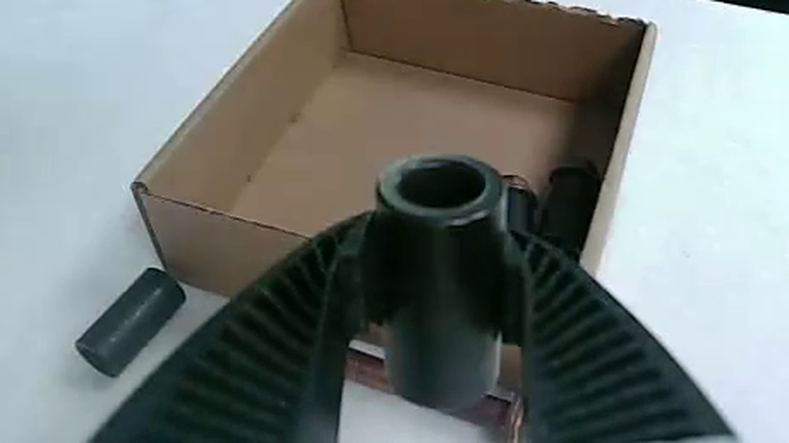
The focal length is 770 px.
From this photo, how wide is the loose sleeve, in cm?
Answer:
Approximately 1.8 centimeters.
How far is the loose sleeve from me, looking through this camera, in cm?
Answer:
25.9 centimeters, roughly.
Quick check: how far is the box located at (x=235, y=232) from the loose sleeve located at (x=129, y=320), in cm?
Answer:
About 4.6 centimeters apart.
